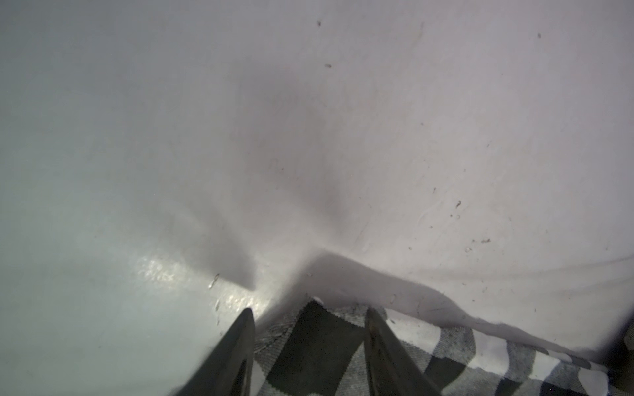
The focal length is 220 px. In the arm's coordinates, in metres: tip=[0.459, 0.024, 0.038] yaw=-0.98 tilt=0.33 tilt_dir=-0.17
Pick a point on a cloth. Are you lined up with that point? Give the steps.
Cloth: at (315, 327)
Spot straight below the gripper: (302, 294)
Offset right in the picture ≈ 0.005 m
Offset up in the picture ≈ -0.017 m
Picture right, in the arm's axes = (cos(yaw), sin(yaw)) = (cos(-0.98), sin(-0.98)) = (0.557, -0.830)
Picture up, in the arm's axes = (-sin(yaw), cos(yaw)) = (0.830, 0.557)
Move = offset right · picture right + offset up · picture up = 0.005 · (0.557, -0.830) + (-0.017) · (0.830, 0.557) = (-0.011, -0.014) m
Target = tip + move = (0.459, 0.024) + (-0.011, -0.014) = (0.448, 0.010) m
Distance to move = √((-0.011)² + (-0.014)²) = 0.018 m
Lined up (within 0.02 m)? 0.018 < 0.02, so yes
